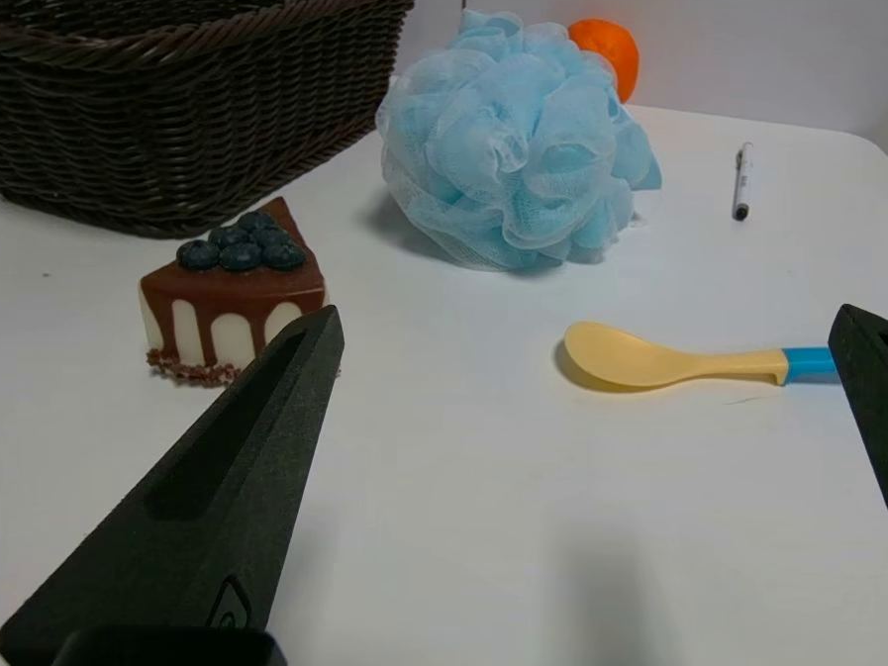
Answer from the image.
* **the pouf at (x=515, y=142)_width:** 13.5 centimetres
* **3D dist the basket at (x=147, y=122) to the pouf at (x=515, y=142):** 16.6 centimetres
* **the basket at (x=147, y=122) distance to camera:** 28.8 centimetres
